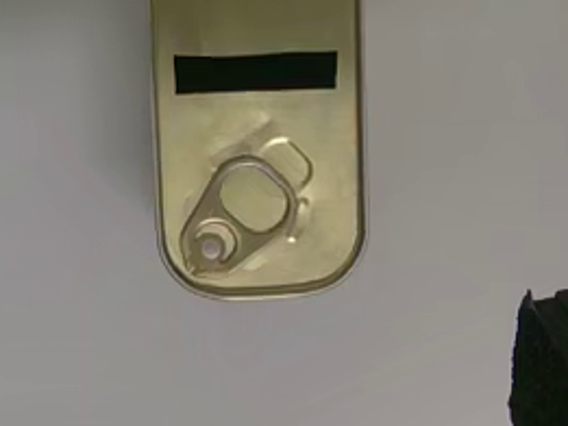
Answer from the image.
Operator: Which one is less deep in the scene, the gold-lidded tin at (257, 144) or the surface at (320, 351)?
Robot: the gold-lidded tin at (257, 144)
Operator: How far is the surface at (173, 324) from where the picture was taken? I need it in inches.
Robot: 10.7 in
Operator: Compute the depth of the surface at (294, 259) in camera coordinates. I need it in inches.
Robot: 9.1 in
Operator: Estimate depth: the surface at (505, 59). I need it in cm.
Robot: 28.7 cm
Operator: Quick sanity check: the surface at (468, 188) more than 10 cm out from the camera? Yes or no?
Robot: yes
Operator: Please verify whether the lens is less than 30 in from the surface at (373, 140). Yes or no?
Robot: yes
